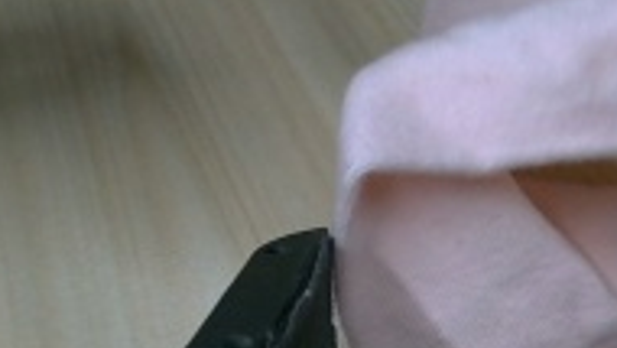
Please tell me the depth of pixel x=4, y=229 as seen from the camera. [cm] 19.6
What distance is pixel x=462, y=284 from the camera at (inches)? 3.5
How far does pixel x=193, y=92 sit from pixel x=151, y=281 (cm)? 5.4
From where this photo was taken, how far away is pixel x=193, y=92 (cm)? 19.9
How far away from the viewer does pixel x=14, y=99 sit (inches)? 8.7
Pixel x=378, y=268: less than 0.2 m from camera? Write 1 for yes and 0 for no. 1
